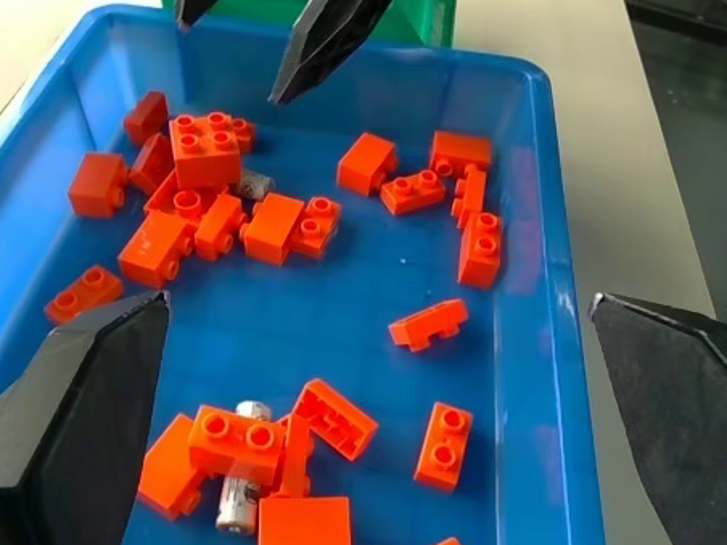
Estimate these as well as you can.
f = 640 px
What's the length of the vector from the spot at (486, 179) to the spot at (158, 150), in inches?
Answer: 6.4
I need the actual distance from the spot at (390, 303) to the spot at (399, 161), not the on-screen one. Use inches.
Answer: 3.6
Please report the distance between the lens and the spot at (50, 412). Use inches.
Answer: 2.5
What distance separates the spot at (399, 161) from the camera, in inches?
Answer: 13.2
Along the viewing direction, how far away is the spot at (486, 179), in inches?
Answer: 12.7
I want to know how far the spot at (158, 150) is from the camera. Use inches.
Answer: 12.1
Give the range difference of the spot at (390, 303) relative to the spot at (319, 77). Use inches.
Answer: 1.5
